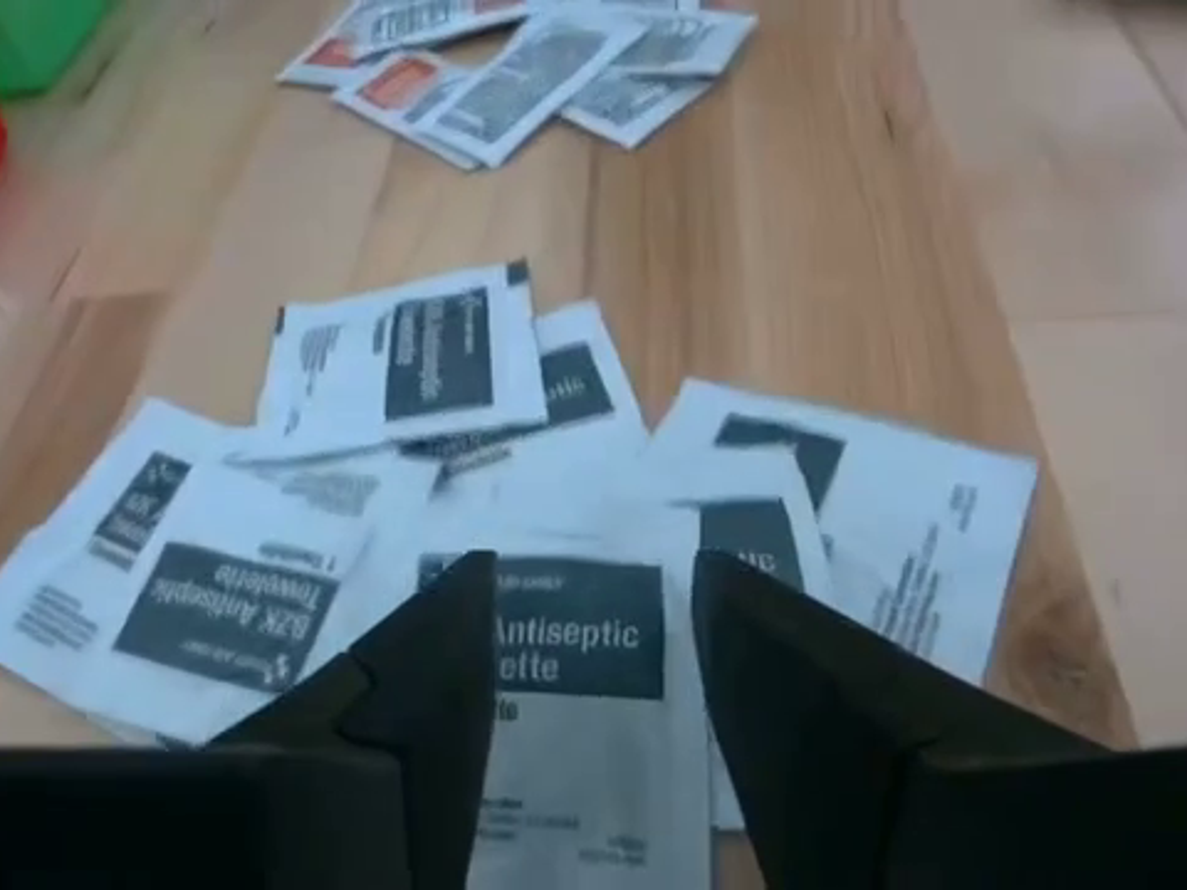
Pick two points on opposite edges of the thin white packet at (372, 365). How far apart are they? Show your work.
Real size ≈ 5.5 cm
Edges: (266, 382), (532, 341)
Size in the image = √((532 - 266)² + (382 - 341)²) = 269 px
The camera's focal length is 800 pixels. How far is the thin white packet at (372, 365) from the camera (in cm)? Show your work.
Distance from the camera = focal length × real size / size in the image = 800 × 5.5 / 269 = 16.4 cm
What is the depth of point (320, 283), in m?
0.183
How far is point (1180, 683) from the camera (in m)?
0.101
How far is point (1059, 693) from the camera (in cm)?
10.4
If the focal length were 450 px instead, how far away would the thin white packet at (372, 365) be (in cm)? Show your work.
Distance from the camera = focal length × real size / size in the image = 450 × 5.5 / 269 = 9.2 cm
